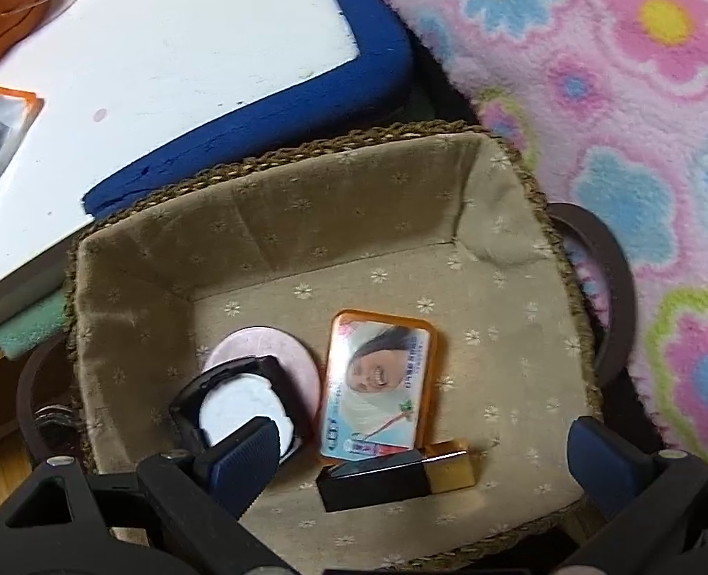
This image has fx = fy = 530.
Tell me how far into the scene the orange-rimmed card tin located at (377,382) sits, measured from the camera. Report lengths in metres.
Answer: about 0.274 m
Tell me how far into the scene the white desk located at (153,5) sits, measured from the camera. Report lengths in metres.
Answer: about 0.328 m
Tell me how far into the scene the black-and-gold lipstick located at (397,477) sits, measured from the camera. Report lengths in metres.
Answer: about 0.245 m
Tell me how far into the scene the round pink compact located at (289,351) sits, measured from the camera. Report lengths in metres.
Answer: about 0.294 m
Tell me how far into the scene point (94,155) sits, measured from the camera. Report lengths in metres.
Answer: about 0.299 m
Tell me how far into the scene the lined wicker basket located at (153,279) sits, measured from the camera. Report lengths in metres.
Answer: about 0.285 m
